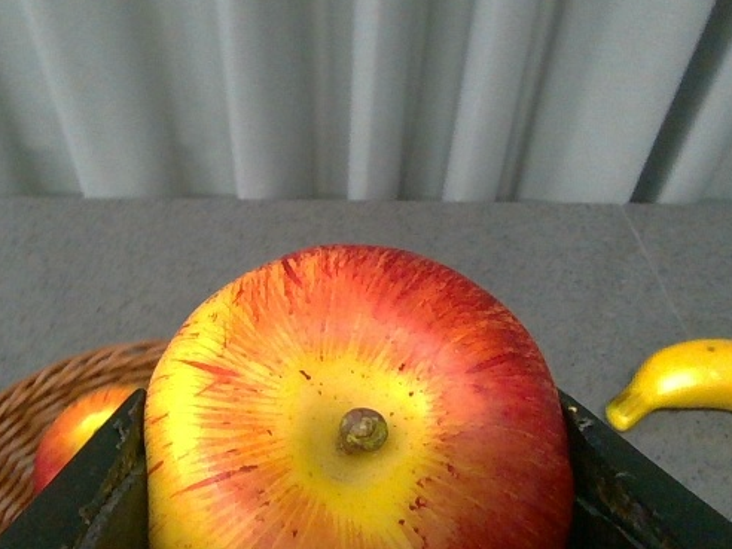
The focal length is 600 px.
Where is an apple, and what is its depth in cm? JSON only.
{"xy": [353, 420], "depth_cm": 8.0}
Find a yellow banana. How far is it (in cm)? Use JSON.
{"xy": [697, 372], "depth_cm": 34.0}
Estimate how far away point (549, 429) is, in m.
0.082
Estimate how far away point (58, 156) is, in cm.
56.4
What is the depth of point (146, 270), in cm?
46.6
